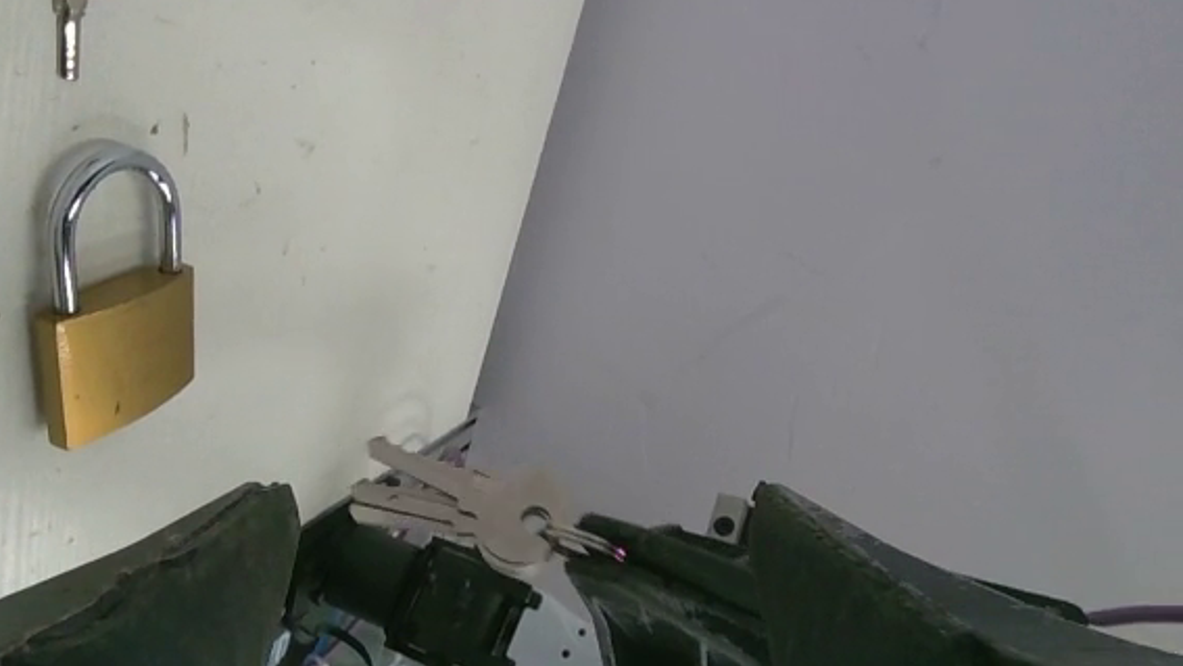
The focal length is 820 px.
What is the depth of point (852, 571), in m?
0.098
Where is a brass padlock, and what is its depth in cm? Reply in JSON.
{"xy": [113, 343], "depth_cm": 28.4}
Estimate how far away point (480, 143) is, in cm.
59.8
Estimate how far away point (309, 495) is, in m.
0.526
